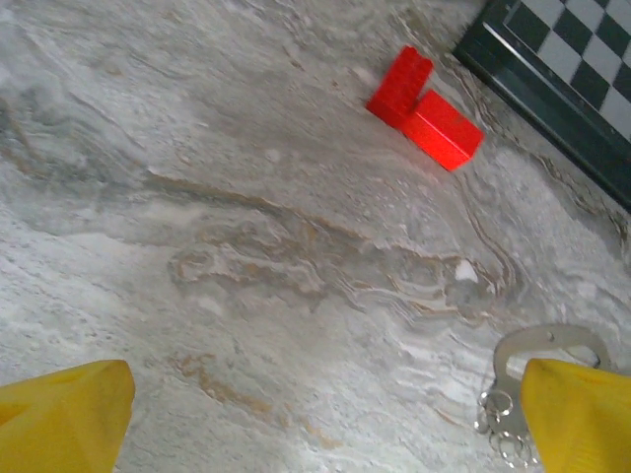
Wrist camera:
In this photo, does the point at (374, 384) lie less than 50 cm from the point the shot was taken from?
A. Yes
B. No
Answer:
A. Yes
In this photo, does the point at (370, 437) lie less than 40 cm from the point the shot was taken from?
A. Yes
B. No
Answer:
A. Yes
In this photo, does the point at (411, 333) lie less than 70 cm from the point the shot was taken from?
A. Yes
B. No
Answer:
A. Yes
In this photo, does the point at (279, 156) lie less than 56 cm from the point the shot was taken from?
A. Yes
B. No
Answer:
A. Yes
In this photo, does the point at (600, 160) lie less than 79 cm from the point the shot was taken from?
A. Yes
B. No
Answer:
A. Yes
